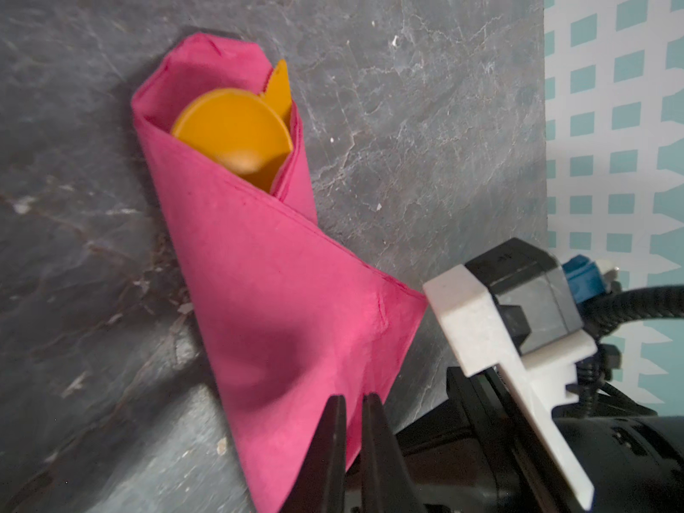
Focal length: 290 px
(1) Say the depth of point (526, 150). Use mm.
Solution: About 363 mm.
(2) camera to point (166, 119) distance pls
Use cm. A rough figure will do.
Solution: The camera is 9 cm from point (166, 119).
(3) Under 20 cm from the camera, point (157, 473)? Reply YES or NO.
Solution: YES
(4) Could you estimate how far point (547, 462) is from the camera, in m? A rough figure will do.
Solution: I'd estimate 0.12 m.
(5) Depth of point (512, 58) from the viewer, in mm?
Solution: I'd say 307 mm.
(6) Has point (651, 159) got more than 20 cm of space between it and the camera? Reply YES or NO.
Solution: YES
